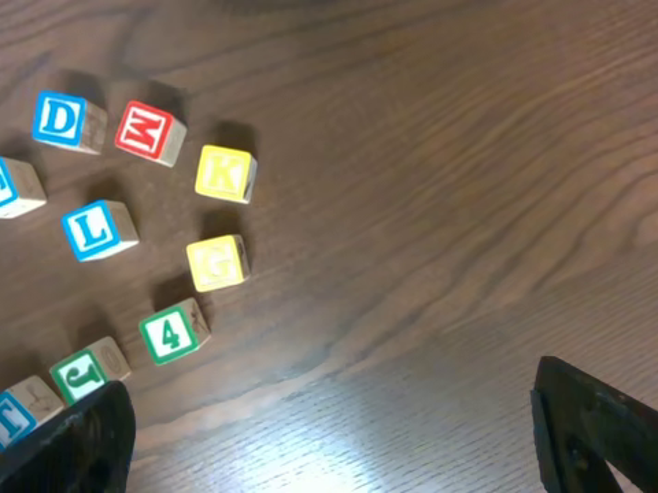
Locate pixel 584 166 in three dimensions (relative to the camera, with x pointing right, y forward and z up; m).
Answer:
(0.177, 0.311, 0.056)

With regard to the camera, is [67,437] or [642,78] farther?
[642,78]

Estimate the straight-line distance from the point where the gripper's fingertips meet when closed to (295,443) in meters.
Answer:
0.239

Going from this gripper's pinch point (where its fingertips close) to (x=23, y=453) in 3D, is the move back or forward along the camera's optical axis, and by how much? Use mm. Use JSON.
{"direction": "back", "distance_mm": 30}

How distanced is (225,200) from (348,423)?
177 mm

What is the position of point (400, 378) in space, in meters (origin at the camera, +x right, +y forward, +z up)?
(0.050, 0.310, -0.092)

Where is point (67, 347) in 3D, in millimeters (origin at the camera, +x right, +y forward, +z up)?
(-182, 304, -70)

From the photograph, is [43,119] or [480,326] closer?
[43,119]

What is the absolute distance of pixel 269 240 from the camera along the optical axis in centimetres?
30.6

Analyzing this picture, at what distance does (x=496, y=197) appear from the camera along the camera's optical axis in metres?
0.309

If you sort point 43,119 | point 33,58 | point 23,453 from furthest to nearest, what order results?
point 33,58 > point 43,119 > point 23,453

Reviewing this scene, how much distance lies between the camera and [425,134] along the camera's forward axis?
30.7 centimetres

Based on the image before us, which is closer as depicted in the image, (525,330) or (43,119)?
(43,119)

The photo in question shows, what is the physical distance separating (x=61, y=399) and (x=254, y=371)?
13.7 cm

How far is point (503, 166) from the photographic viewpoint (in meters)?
0.309

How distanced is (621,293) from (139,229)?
1.110ft

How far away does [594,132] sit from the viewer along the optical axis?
0.310 m

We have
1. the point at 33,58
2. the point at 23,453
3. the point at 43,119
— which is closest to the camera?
the point at 23,453

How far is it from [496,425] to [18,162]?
1.213 ft

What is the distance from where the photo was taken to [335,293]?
30.8cm

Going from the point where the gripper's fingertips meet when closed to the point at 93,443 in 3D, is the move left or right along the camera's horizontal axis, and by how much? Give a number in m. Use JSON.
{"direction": "left", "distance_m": 0.040}

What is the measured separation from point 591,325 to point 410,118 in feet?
0.628

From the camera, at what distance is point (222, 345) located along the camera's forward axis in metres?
0.307

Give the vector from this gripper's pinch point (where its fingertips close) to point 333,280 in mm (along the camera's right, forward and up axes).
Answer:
(6, 213, 11)

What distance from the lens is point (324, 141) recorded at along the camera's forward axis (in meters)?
0.306

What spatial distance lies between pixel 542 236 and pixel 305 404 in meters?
0.202

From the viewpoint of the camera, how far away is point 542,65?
1.012ft
